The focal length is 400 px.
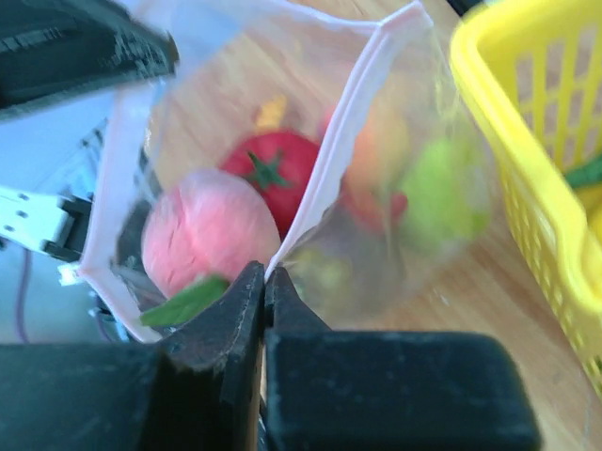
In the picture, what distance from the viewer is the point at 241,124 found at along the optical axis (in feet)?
1.88

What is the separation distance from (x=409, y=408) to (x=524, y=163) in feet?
0.55

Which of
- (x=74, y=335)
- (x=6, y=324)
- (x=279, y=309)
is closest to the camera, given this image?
(x=279, y=309)

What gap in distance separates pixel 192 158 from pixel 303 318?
53.5 cm

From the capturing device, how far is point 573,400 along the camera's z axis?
0.33 meters

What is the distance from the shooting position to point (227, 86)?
611 millimetres

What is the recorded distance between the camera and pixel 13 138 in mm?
637

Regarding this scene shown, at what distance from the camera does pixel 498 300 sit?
377 millimetres

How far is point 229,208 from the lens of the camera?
0.588ft

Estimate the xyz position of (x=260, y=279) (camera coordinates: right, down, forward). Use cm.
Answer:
(-1.3, 1.7, 12.4)

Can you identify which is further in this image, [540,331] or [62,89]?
[540,331]

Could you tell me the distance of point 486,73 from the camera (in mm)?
192

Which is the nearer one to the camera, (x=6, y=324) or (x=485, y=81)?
(x=485, y=81)

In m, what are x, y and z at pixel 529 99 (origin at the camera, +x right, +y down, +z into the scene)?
(0.139, -0.077, 0.250)

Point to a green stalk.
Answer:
[274, 169]

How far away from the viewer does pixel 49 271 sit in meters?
0.62

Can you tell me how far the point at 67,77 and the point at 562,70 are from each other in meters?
0.26

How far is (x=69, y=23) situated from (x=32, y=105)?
0.04 m
